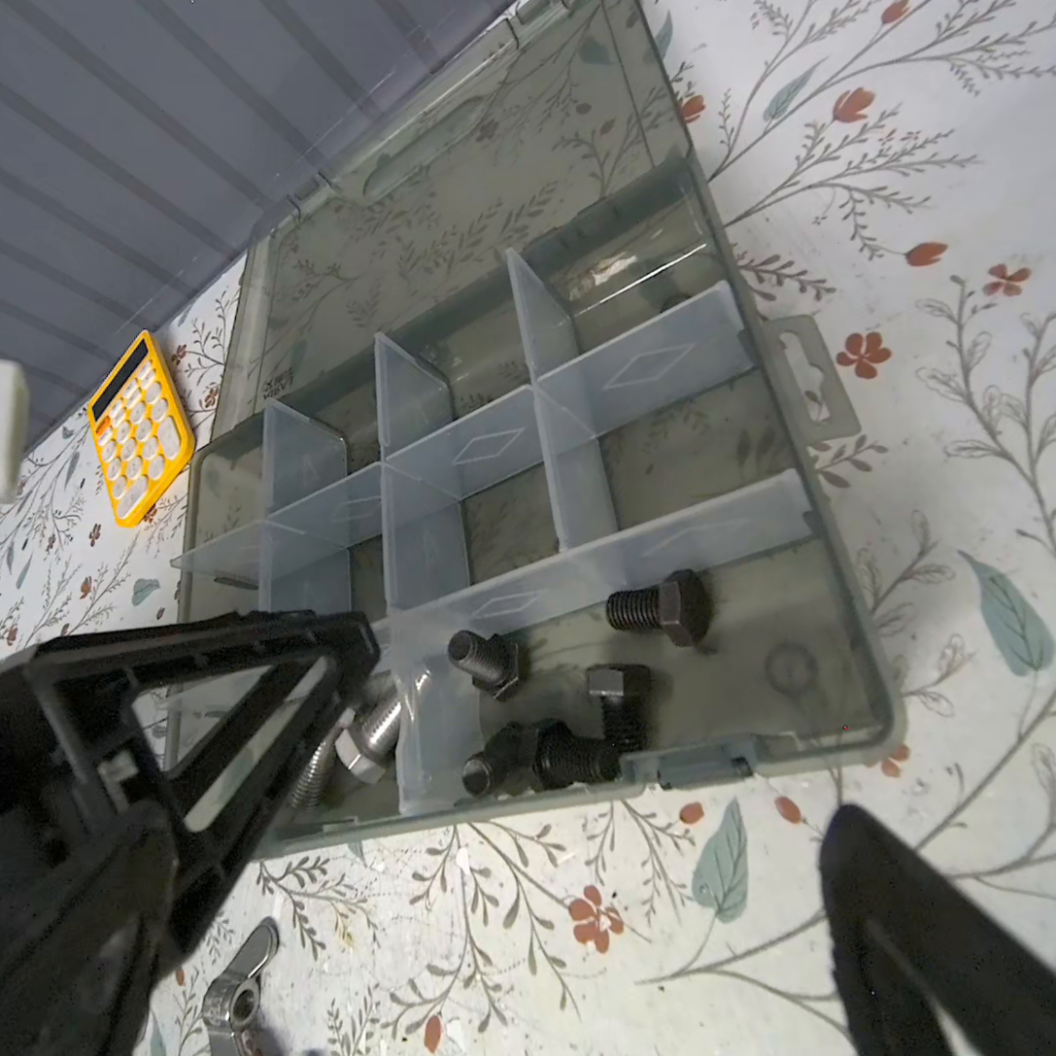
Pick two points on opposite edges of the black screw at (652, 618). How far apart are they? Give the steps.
Actual size: about 3.3 cm
Edges: (621, 630), (709, 599)
Apparent size = sqrt((709 - 621)^2 + (630 - 599)^2) = 93 px
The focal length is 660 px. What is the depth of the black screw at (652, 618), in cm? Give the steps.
Distance from the camera = focal length * actual size / apparent size = 660 * 3.3 / 93 = 23.4 cm
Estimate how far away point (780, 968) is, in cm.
19.3
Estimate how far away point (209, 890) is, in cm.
14.4
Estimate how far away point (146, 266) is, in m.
0.555
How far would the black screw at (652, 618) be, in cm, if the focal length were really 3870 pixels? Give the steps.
Distance from the camera = focal length * actual size / apparent size = 3870 * 3.3 / 93 = 137.3 cm
